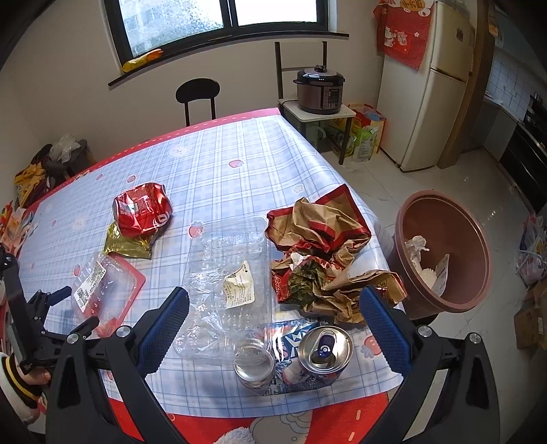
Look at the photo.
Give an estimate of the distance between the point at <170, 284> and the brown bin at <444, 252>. 0.596 m
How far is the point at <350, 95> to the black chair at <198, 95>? 1.191 m
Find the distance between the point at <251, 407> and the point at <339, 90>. 1.300 m
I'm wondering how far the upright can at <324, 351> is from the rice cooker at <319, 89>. 1.161 m
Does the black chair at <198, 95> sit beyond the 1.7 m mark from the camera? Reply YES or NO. NO
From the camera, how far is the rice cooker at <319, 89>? 0.930 m
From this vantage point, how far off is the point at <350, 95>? 1.358 m
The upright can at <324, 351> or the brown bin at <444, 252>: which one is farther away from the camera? the brown bin
